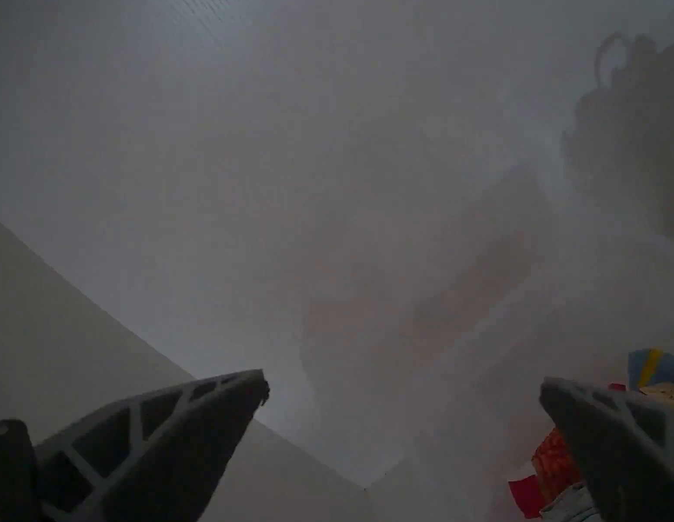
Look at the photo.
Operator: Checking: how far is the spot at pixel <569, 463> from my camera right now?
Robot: 15.8 inches or so.
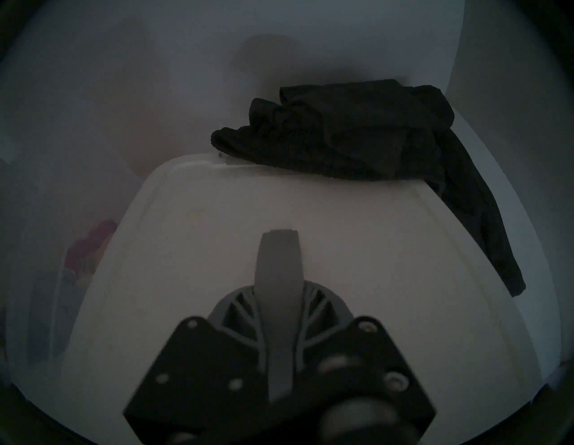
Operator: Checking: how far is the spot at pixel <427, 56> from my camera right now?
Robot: 12.1 inches or so.
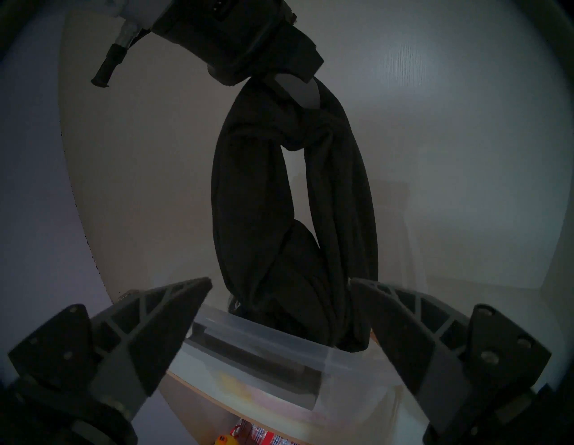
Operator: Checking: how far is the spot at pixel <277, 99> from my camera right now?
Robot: 7.0 inches or so.
